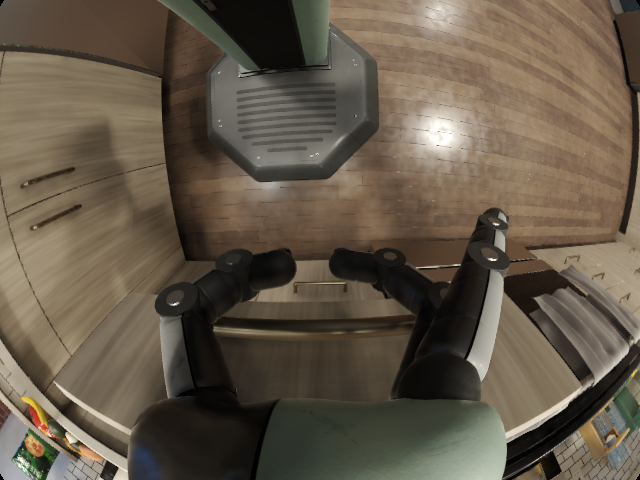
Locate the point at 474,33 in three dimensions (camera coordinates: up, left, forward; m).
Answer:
(0.898, -0.672, 0.601)

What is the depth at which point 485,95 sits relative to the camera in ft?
2.356

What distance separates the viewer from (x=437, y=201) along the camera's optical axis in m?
0.913

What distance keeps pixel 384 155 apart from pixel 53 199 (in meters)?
1.036

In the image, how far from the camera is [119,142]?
48.9 centimetres

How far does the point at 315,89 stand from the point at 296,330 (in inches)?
24.28

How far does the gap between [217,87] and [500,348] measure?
769 millimetres

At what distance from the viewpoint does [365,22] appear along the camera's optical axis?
2.080 feet

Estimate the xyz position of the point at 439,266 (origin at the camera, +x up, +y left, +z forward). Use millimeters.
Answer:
(-91, -409, 745)

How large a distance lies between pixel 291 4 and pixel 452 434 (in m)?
0.408

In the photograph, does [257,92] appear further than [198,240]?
No

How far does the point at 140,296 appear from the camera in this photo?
18.7 cm

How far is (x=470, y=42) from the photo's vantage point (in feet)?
2.048

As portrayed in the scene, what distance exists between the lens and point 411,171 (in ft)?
2.852

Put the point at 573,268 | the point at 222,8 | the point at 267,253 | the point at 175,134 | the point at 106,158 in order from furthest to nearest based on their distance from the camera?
the point at 175,134 → the point at 573,268 → the point at 106,158 → the point at 222,8 → the point at 267,253

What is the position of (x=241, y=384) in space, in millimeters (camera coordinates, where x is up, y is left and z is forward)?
(-83, 45, 114)

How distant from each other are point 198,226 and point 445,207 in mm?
1081

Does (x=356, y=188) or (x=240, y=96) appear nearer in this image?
(x=240, y=96)

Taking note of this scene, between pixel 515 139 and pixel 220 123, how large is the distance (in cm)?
121.5

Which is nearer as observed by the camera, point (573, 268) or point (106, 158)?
point (106, 158)

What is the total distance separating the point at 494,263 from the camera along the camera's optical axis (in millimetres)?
63

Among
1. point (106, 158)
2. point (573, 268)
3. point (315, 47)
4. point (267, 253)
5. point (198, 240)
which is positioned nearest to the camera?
point (267, 253)

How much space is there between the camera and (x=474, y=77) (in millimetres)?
692
